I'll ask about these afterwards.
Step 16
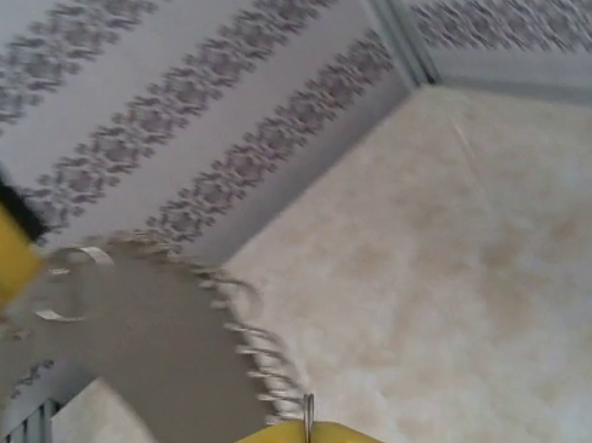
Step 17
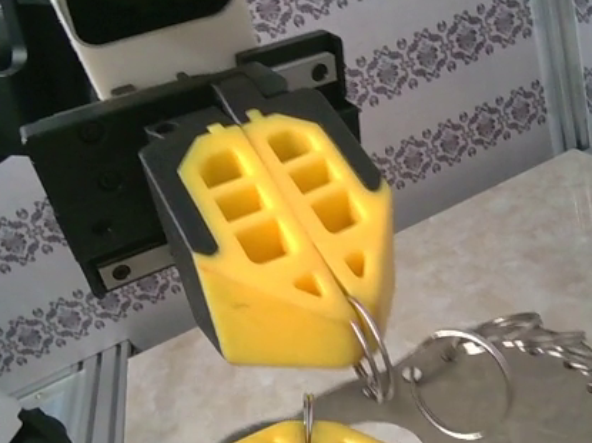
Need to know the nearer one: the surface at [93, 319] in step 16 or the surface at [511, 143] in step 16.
the surface at [93, 319] in step 16
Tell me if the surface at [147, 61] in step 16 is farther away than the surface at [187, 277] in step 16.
yes
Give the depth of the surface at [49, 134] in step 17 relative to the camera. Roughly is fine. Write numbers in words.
fourteen centimetres
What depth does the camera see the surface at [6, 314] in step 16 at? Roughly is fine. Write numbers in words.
fifteen centimetres
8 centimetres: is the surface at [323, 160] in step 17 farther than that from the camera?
yes
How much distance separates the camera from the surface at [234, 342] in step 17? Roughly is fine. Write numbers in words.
thirteen centimetres
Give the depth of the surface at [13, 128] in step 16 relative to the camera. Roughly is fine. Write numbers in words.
sixty-eight centimetres
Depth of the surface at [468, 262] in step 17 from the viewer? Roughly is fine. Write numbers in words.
sixty-seven centimetres
